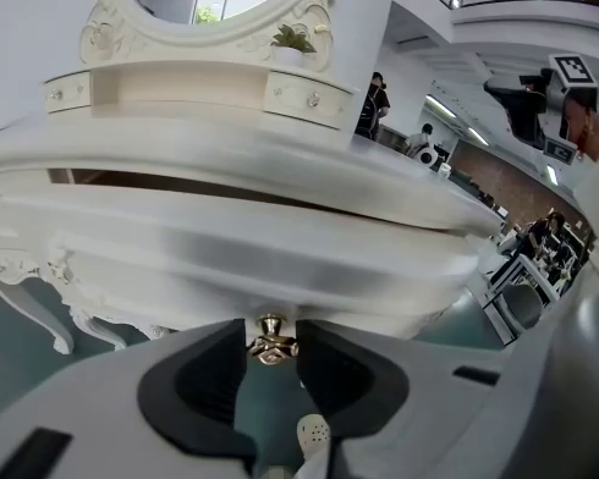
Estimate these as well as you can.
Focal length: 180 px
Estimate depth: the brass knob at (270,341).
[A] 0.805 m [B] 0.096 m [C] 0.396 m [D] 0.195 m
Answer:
B
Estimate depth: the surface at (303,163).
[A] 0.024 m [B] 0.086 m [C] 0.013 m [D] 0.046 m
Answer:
B
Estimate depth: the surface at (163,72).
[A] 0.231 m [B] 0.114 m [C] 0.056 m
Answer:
A
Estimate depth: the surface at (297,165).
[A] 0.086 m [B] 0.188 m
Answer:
A
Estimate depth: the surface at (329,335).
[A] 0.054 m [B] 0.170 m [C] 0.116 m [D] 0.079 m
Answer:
D
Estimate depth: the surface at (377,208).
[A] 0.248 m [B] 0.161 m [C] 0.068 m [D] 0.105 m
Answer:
D
